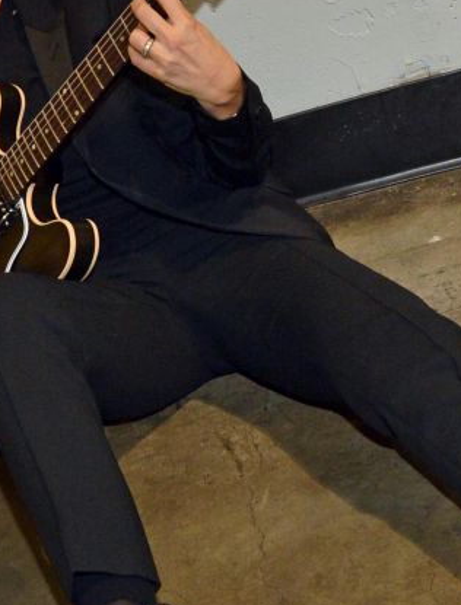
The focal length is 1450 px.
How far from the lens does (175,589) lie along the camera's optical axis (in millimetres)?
2208

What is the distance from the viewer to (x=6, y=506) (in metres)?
2.50

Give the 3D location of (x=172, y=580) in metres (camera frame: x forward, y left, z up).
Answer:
(2.22, 0.09, -0.43)

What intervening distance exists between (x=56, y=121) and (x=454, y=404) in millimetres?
781

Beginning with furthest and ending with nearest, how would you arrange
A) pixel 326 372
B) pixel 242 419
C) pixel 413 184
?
pixel 413 184, pixel 242 419, pixel 326 372

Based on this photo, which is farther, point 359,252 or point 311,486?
point 359,252

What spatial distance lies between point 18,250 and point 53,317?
0.25 metres

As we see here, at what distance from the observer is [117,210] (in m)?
2.39

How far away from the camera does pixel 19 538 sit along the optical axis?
95.3 inches

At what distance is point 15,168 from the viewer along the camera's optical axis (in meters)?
2.29

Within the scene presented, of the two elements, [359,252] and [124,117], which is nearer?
[124,117]

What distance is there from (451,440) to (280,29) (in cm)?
126

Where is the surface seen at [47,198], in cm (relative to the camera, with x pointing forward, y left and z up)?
(230, 29, 16)

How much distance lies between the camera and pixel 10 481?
2.54 meters

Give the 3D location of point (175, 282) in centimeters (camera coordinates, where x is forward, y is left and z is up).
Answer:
(230, 9, 3)

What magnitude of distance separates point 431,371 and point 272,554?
0.45 meters

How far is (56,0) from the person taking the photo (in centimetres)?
239

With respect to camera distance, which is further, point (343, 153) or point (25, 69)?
point (343, 153)

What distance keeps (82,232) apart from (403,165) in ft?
3.07

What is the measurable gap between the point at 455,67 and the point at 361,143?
0.79ft

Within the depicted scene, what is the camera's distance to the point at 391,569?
2.08 m

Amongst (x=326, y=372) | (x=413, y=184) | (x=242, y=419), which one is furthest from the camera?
(x=413, y=184)

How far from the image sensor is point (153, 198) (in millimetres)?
2277
